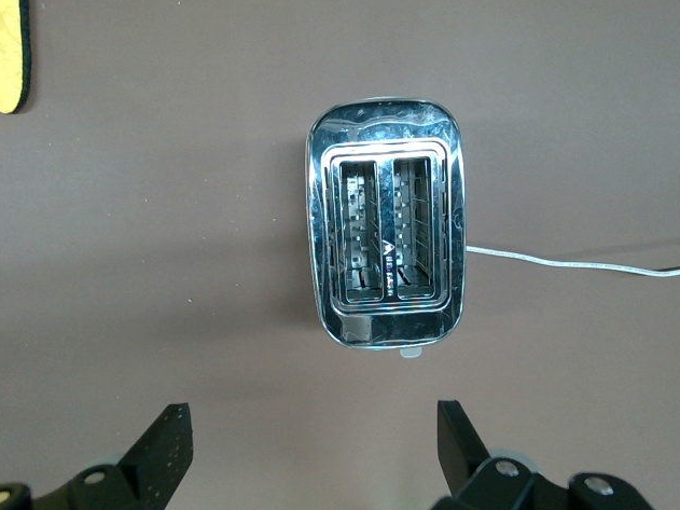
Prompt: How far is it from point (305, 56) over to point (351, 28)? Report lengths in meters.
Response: Roughly 0.071 meters

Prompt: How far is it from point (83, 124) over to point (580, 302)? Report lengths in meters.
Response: Roughly 0.747 meters

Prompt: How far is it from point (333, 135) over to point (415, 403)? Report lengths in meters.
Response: Roughly 0.436 meters

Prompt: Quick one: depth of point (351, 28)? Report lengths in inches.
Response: Roughly 21.5 inches

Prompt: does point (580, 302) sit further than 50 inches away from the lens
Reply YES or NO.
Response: NO

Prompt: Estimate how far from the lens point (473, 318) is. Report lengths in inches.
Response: Roughly 24.1 inches

